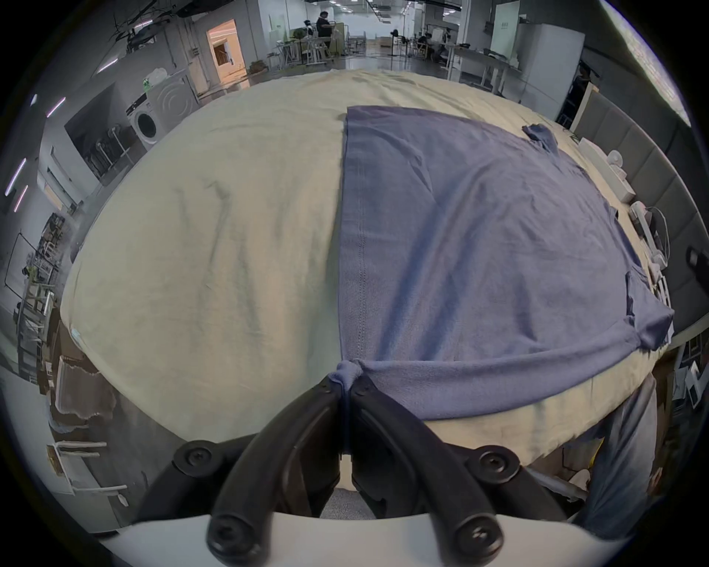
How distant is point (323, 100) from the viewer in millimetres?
353

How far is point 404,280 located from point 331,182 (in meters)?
0.14

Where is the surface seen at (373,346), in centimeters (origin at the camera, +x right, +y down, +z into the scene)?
(1.3, 4.2, 13.8)

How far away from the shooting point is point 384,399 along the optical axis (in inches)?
3.00

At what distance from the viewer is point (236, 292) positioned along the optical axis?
0.16 m

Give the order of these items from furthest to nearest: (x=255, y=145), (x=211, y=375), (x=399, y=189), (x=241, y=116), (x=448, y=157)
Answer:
1. (x=241, y=116)
2. (x=255, y=145)
3. (x=448, y=157)
4. (x=399, y=189)
5. (x=211, y=375)

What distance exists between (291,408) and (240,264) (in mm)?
146

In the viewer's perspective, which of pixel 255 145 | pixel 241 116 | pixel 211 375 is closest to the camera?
pixel 211 375

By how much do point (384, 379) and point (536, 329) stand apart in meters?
0.15

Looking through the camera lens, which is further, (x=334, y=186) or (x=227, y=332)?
(x=334, y=186)

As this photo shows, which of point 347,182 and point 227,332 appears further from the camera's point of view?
point 347,182

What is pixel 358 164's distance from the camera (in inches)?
8.86

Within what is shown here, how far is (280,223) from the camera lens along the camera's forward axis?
191 mm

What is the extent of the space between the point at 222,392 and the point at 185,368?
45 millimetres

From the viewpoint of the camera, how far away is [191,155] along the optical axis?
294mm

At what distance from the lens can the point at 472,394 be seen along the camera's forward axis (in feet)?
0.39

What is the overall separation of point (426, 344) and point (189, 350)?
0.641ft

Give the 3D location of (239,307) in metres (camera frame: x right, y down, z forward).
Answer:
(-0.095, 0.019, 0.157)

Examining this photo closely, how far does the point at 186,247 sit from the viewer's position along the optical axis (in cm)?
18.7

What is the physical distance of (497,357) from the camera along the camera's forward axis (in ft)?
0.43

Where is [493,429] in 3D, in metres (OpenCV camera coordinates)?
(0.104, 0.109, 0.110)

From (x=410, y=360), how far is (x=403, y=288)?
0.178 feet

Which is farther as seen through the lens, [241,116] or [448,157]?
[241,116]
